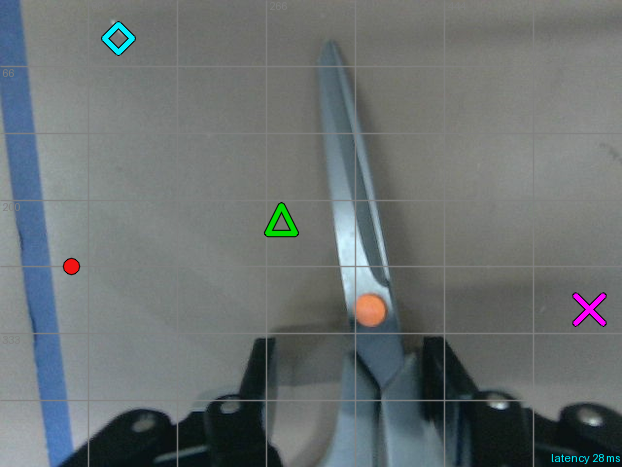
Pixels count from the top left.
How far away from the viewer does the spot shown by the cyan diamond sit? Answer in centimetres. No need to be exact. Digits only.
14
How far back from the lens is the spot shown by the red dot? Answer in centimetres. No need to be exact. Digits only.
15
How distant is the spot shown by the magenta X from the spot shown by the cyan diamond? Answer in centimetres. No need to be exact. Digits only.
18
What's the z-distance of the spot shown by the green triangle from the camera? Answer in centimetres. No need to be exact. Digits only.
15
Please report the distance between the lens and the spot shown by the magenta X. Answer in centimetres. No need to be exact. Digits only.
15
